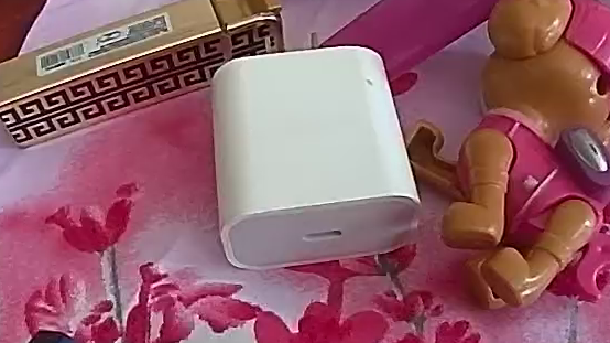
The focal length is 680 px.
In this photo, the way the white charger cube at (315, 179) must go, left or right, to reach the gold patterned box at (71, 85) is left.
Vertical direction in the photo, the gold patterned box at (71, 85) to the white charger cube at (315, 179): down.
